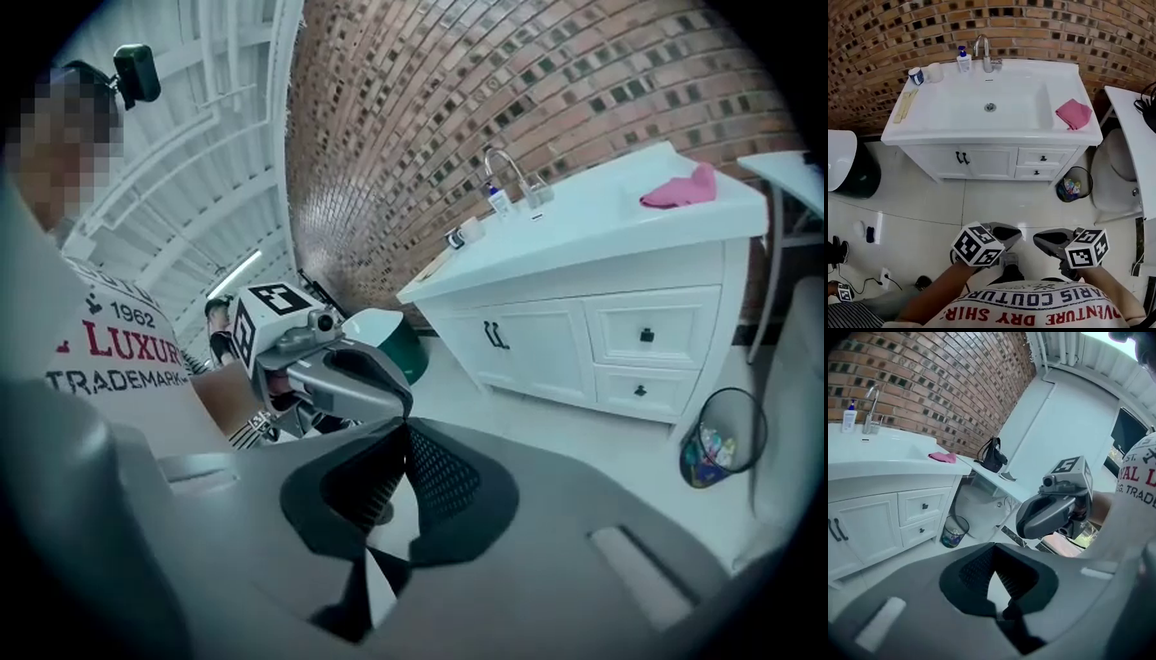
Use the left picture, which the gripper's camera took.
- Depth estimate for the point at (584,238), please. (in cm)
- 26 centimeters
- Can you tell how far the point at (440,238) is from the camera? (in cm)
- 117 centimeters
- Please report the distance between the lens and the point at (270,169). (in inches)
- 71 inches
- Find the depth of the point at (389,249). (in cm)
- 159 centimeters
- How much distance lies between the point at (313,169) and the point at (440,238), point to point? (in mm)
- 1369 millimeters
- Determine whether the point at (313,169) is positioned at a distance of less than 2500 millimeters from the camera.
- Yes
